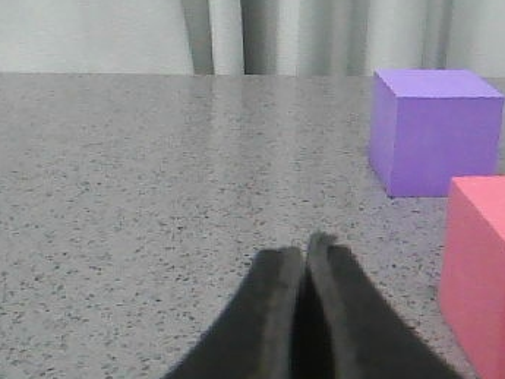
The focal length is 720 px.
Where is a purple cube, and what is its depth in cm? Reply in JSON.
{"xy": [435, 116], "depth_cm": 39.2}
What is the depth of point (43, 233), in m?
0.35
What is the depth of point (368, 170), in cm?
44.2
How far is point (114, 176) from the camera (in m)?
0.42
